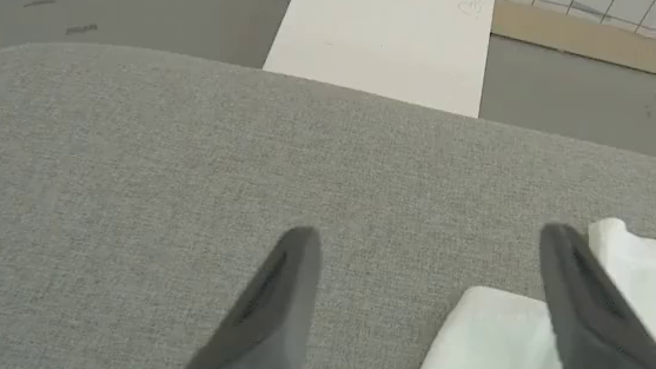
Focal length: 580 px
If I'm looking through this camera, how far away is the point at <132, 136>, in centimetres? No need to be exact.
31 cm
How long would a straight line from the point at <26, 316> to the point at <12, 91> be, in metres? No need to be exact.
0.14 m
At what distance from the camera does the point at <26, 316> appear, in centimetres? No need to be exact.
25 cm
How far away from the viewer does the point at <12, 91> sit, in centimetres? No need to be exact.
33 cm
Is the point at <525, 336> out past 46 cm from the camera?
no
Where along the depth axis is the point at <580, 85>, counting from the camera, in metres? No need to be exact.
0.80 m
